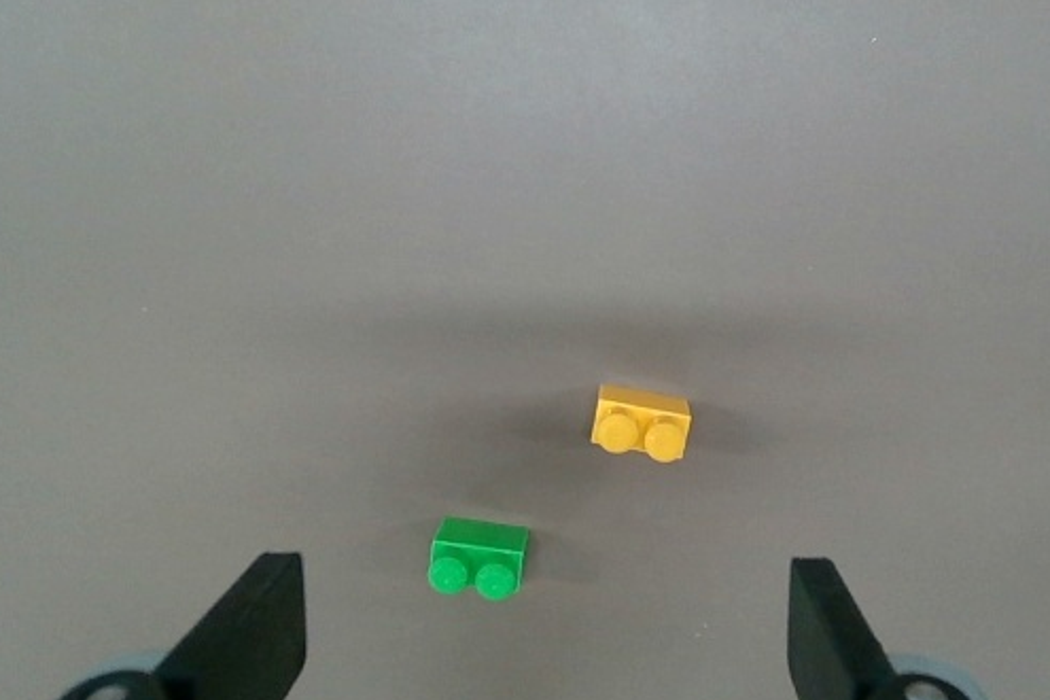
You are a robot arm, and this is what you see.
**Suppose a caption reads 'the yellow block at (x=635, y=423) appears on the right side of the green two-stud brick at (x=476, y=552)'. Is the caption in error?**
no

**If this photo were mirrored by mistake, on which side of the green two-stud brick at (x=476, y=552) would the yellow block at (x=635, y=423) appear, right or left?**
left

